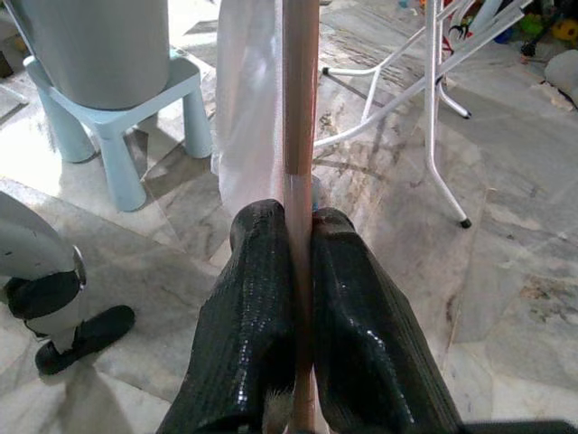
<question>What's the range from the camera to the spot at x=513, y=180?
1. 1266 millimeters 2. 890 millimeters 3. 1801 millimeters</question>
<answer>1.</answer>
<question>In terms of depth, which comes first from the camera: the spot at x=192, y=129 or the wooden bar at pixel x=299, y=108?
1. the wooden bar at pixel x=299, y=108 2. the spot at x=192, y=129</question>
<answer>1.</answer>
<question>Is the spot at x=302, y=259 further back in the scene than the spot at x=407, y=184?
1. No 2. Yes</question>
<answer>1.</answer>
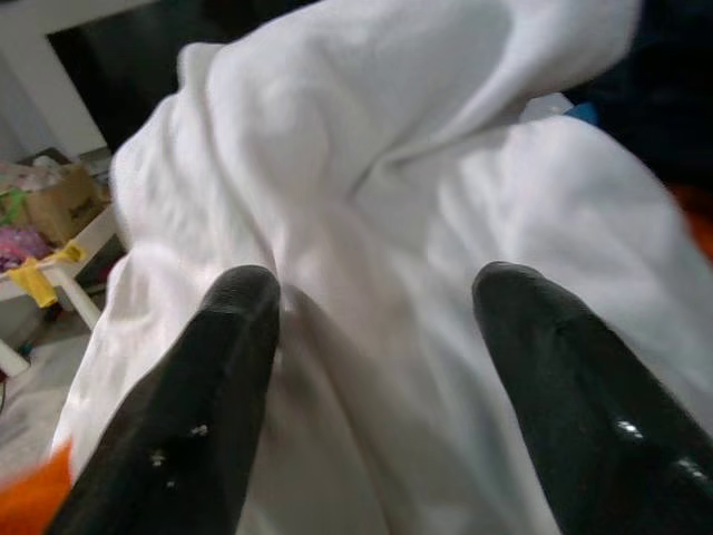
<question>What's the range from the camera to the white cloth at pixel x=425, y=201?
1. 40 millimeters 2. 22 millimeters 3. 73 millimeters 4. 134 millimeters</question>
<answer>4.</answer>
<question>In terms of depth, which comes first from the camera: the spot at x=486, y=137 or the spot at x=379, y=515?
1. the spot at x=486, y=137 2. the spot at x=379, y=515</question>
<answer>2.</answer>
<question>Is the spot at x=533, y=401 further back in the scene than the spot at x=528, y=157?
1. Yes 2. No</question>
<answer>2.</answer>
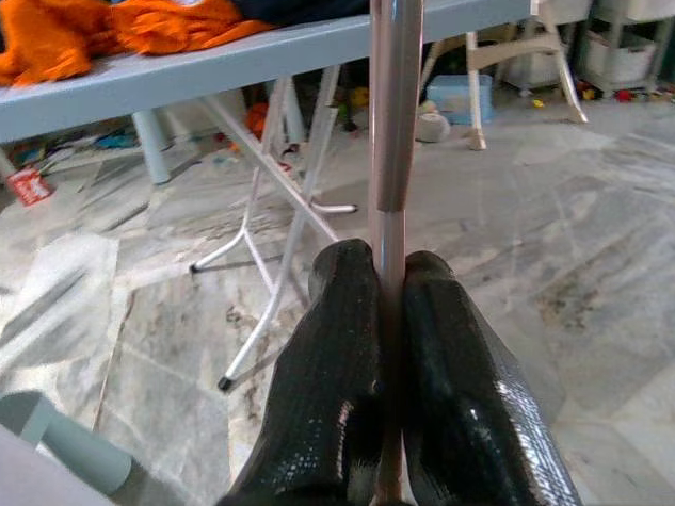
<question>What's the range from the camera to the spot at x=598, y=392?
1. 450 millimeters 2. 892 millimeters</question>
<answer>2.</answer>
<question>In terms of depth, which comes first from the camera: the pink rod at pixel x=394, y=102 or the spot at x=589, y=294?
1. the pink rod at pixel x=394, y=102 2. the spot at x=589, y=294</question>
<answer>1.</answer>
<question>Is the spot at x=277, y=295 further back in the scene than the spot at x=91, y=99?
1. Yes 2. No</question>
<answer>1.</answer>
